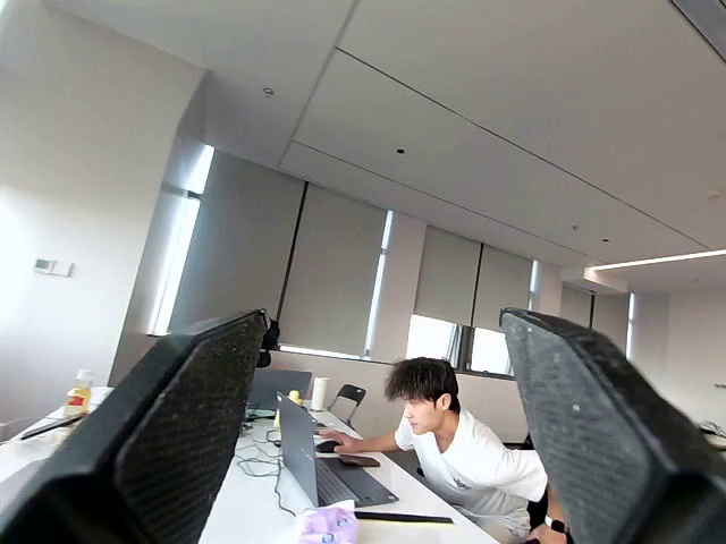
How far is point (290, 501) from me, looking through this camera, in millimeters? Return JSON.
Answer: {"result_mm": 811}
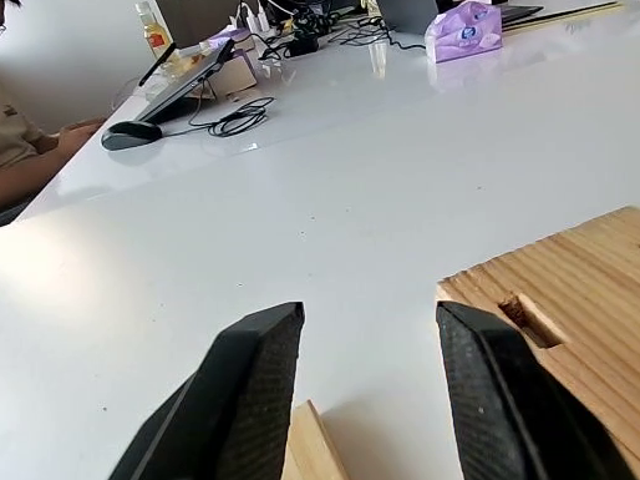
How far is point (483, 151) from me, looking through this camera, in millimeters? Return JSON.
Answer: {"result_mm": 374}
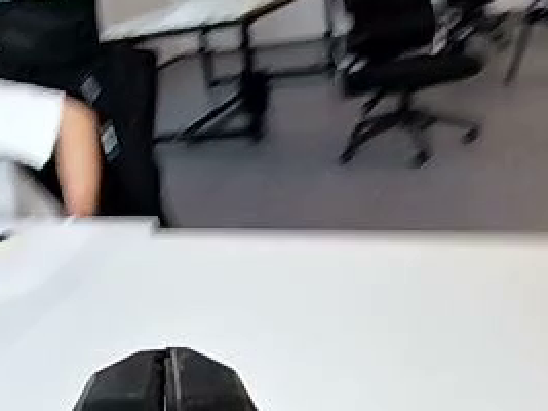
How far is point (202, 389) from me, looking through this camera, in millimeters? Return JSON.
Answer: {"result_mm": 78}
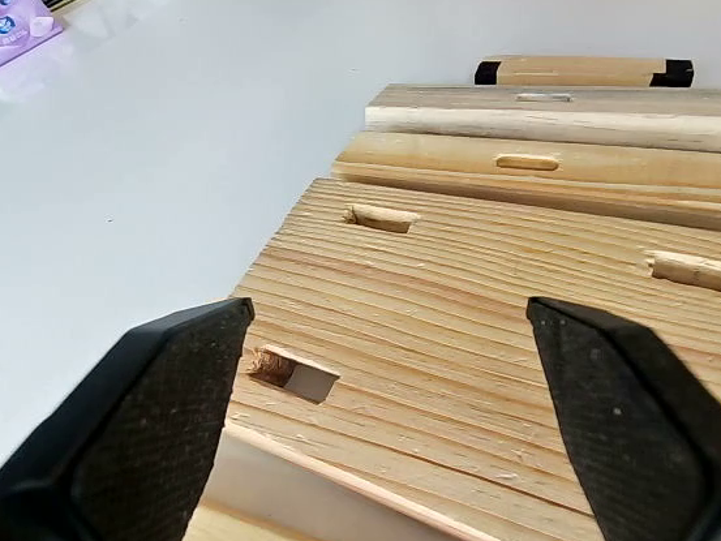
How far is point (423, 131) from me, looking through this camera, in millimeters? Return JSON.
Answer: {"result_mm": 251}
